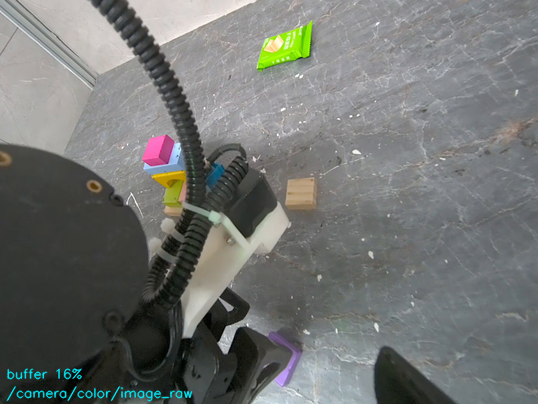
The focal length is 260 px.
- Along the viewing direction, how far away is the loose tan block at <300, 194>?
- 27.6 centimetres
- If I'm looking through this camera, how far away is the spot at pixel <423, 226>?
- 23.2 centimetres
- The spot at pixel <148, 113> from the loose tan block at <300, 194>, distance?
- 40.1 centimetres
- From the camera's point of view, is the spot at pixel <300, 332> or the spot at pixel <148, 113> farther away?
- the spot at pixel <148, 113>
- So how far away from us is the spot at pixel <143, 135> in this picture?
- 48.8 centimetres
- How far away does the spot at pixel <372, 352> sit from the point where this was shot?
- 21.0 centimetres
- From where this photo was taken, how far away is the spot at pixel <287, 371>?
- 21.4 centimetres
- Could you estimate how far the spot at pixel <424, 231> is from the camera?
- 23.0 centimetres
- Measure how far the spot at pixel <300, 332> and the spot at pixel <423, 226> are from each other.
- 13.9 centimetres
